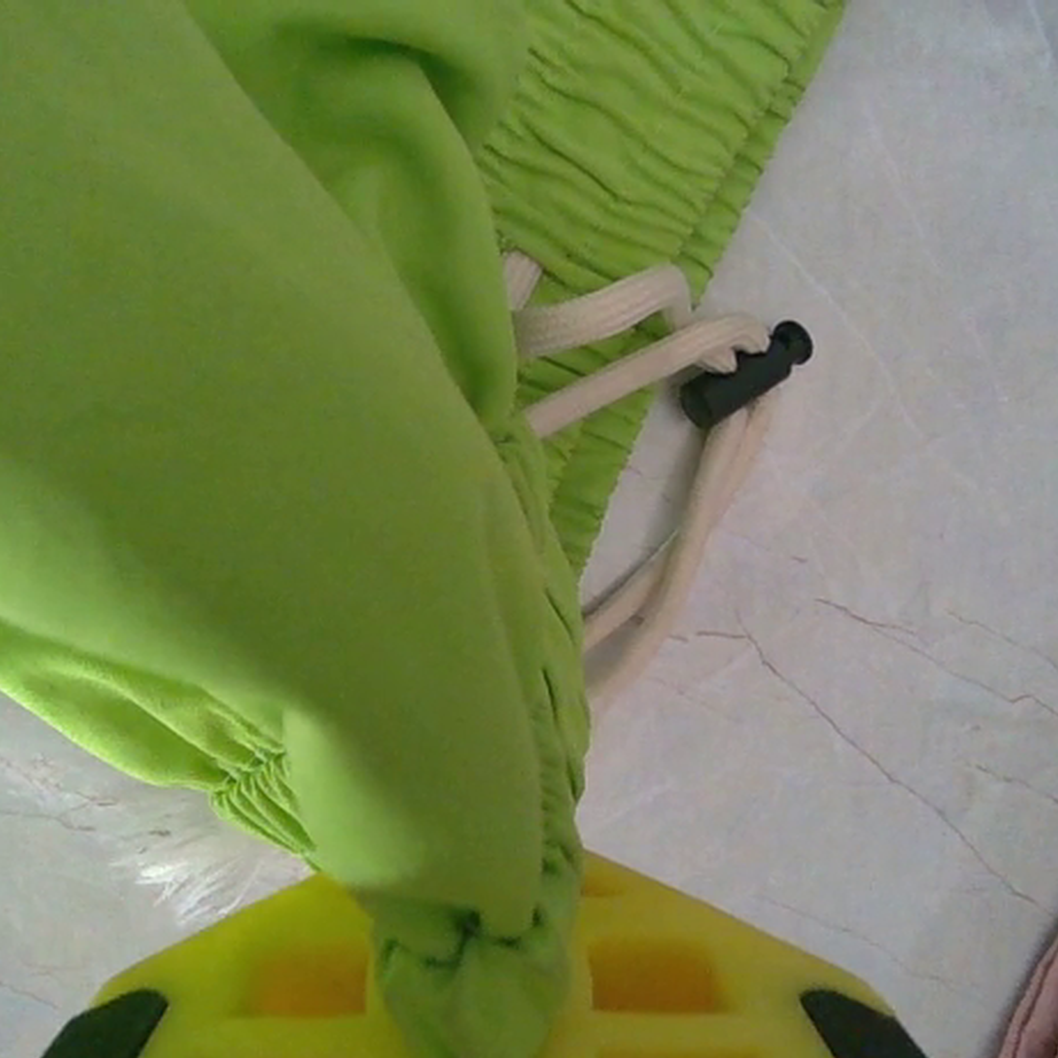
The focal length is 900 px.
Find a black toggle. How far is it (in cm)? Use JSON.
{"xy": [747, 372], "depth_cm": 15.4}
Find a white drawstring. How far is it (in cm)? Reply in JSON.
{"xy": [643, 368], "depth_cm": 14.6}
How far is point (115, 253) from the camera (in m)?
0.055
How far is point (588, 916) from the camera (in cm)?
7.3
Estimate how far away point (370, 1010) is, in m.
0.061
